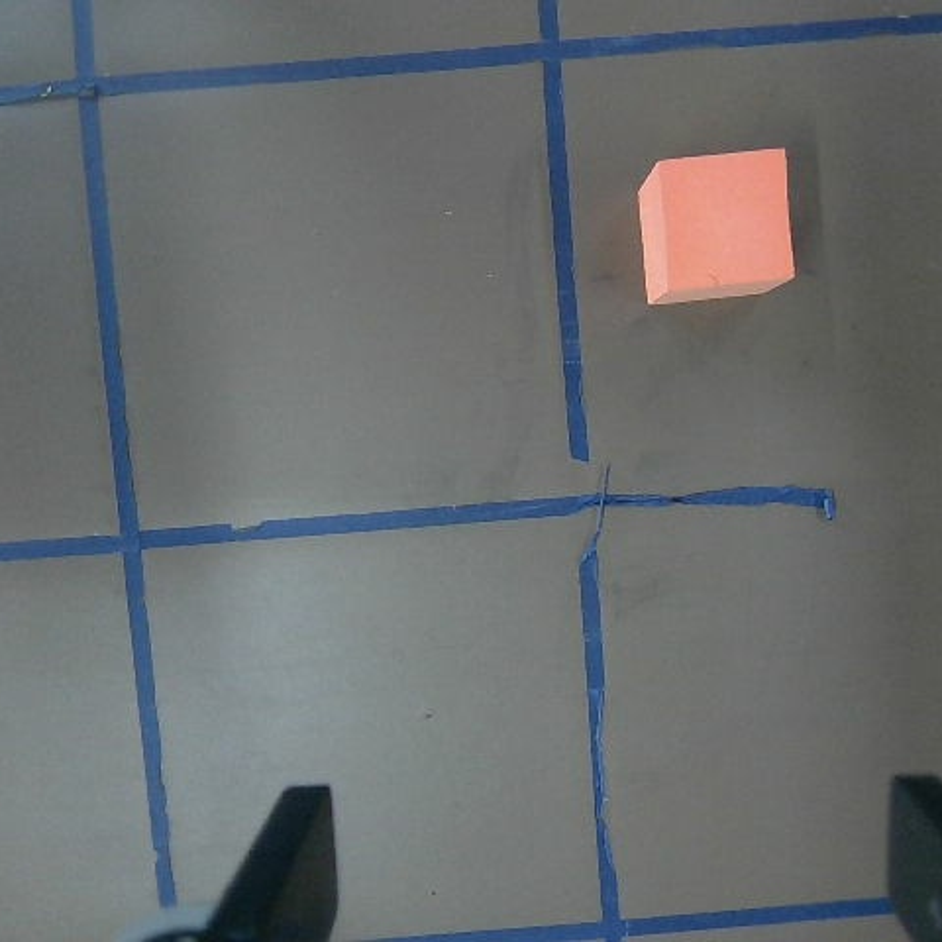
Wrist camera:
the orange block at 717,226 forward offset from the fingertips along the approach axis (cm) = 28.3
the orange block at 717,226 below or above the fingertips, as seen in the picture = above
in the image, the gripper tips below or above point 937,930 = above
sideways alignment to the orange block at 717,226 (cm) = right: 6.9
